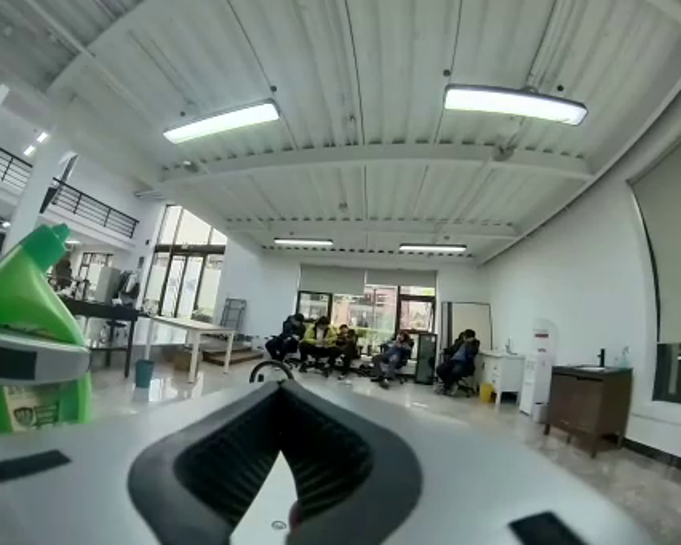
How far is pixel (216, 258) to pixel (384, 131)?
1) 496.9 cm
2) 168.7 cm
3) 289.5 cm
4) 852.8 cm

1

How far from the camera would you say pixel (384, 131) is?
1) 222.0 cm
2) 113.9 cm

1

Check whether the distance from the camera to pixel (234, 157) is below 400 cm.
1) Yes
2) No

1

